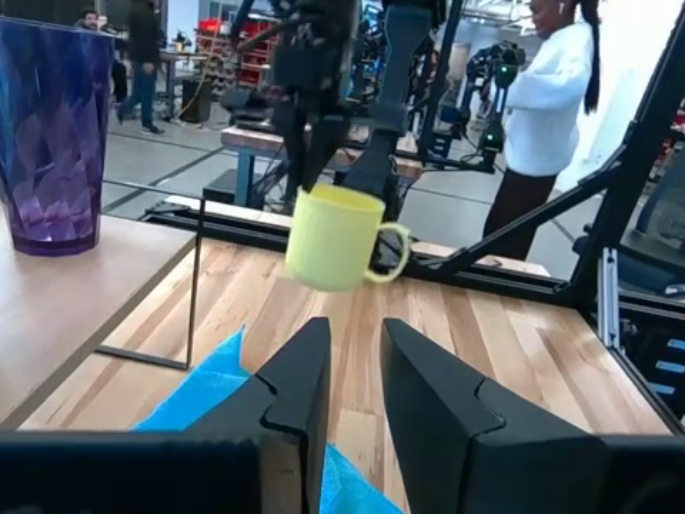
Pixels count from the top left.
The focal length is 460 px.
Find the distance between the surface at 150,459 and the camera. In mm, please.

~34 millimeters.

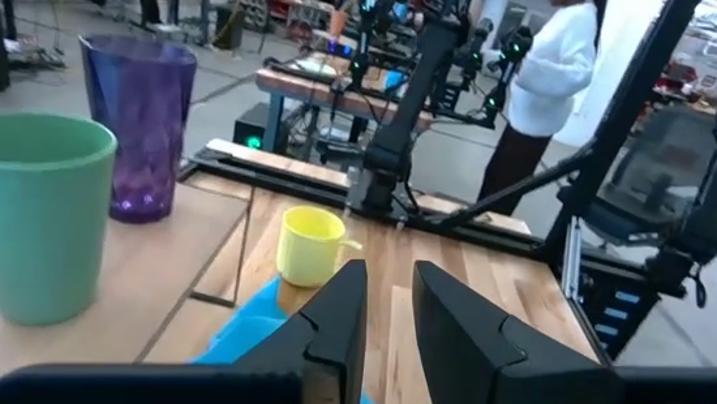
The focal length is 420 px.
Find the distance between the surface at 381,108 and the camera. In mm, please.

~1800 millimeters.

